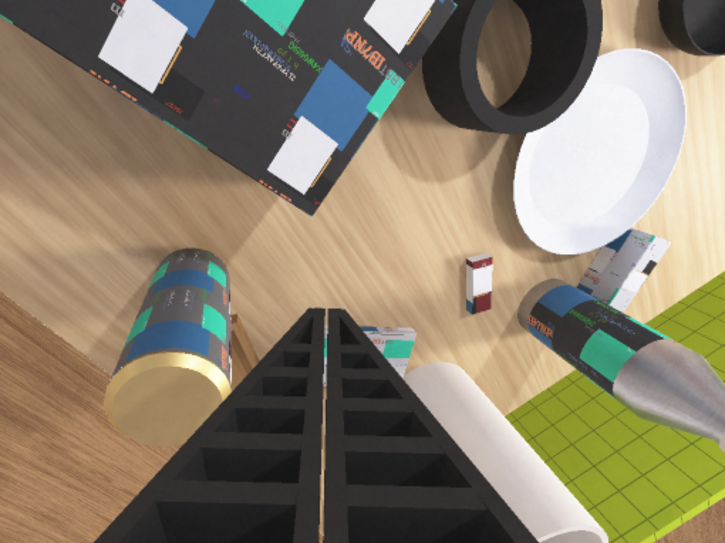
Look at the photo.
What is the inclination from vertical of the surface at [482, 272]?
Approx. 90°.
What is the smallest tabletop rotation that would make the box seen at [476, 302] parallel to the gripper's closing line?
Approx. 79°.
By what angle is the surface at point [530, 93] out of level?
Approx. 90°.
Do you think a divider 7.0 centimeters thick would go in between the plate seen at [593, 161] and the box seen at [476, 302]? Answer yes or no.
No.
